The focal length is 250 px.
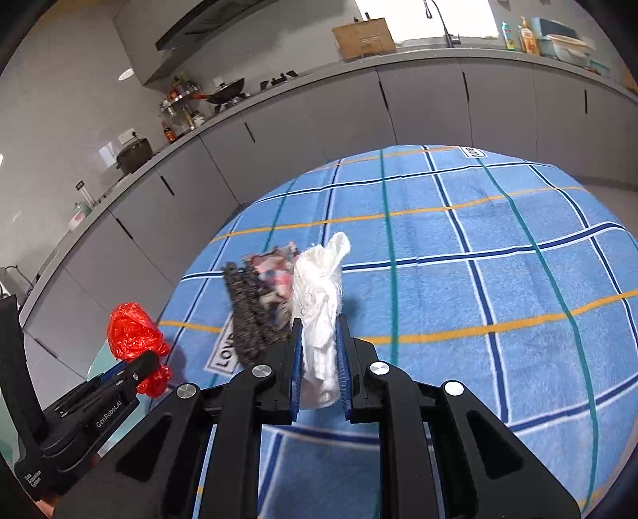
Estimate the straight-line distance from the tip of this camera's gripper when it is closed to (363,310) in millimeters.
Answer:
87

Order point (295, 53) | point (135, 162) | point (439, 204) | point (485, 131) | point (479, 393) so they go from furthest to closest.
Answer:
point (295, 53) → point (135, 162) → point (485, 131) → point (439, 204) → point (479, 393)

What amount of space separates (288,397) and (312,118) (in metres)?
1.401

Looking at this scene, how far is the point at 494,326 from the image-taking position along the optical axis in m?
0.145

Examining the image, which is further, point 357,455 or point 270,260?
point 270,260

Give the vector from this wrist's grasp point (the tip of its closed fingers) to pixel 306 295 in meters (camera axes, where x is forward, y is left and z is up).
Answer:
(0.008, 0.007, 0.018)

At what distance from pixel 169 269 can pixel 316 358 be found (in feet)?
4.862

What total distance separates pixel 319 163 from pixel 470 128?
910mm

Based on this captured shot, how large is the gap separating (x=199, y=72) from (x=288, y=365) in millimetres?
2454

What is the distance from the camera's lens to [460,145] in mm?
1039

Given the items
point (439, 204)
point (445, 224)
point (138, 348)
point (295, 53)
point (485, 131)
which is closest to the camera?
point (138, 348)

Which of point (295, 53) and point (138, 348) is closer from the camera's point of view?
point (138, 348)

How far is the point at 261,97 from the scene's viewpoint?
1142mm

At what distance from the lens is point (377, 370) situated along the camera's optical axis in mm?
75

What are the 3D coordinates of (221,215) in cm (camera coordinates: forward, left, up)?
(170.4, 69.4, 34.5)

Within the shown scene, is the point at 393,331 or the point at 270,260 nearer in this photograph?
the point at 393,331

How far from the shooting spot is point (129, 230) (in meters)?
1.045

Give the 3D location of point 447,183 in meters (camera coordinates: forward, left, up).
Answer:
(0.280, -0.174, 0.104)

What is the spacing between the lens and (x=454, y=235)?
224mm

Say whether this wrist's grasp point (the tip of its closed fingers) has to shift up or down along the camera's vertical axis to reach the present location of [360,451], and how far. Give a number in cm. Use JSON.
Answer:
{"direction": "down", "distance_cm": 8.6}

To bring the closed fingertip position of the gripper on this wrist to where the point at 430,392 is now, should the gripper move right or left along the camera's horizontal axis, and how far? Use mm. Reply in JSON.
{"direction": "right", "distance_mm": 37}

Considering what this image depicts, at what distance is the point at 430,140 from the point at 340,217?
112.7 centimetres

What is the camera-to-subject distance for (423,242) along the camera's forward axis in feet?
0.766

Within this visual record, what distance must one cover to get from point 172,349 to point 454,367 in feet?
0.918

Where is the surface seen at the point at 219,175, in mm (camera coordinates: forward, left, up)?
(1657, 719, 645)

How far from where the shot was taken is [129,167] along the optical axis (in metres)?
1.206

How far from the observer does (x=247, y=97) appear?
1307 mm
